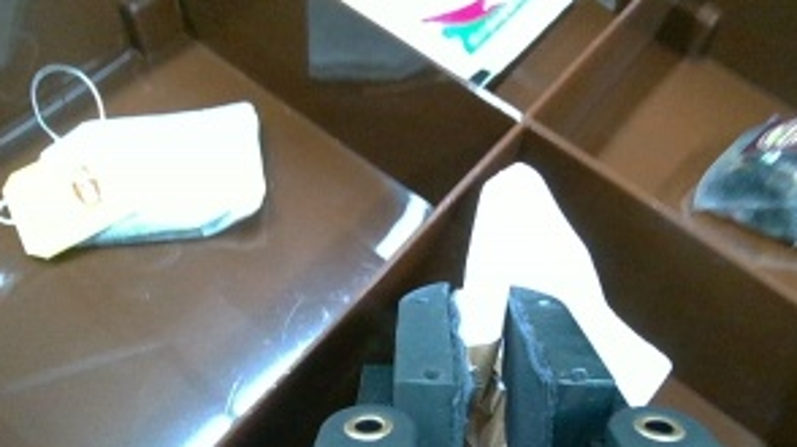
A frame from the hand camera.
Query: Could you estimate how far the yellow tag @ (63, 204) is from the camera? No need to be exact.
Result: 15 cm.
